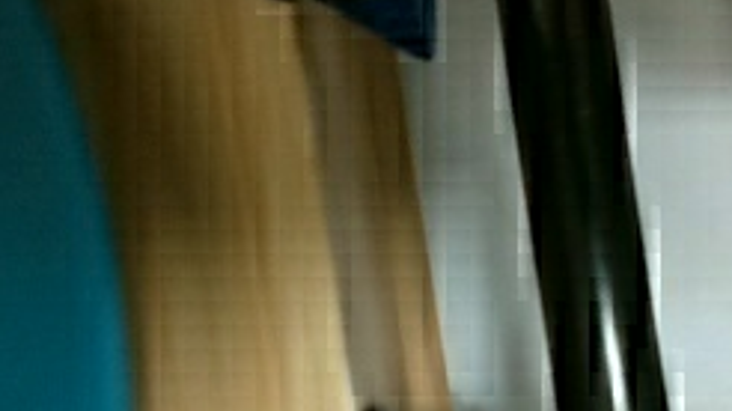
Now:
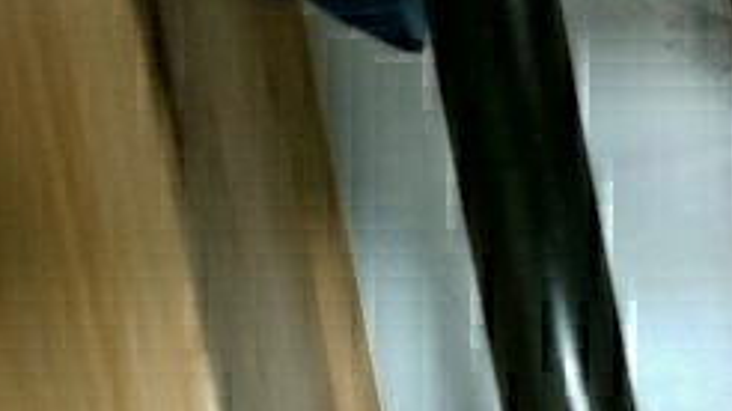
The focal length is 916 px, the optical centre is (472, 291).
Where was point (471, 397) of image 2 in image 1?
[511, 296]
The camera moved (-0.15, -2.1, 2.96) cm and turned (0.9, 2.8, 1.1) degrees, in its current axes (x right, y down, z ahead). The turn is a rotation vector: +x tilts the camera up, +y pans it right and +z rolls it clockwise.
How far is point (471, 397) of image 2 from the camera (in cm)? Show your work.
Match in image 1: (511, 296)
Lens distortion: small
Without the rotation = (511, 296) rotated by (-0.9, -2.8, -1.1) degrees = (466, 310)
Disparity in y = 310 - 397 = -87 px
Pixels from centre = 310 - 291 = 19 px
Depth = (focal length * move down - pixels from centre * move ahead) / disparity = (916 * (-2.1) - 19 * 2.96) / (-87) = (-1923.6 - 56.24) / (-87) = -1979.84 / (-87) = 22.8 cm
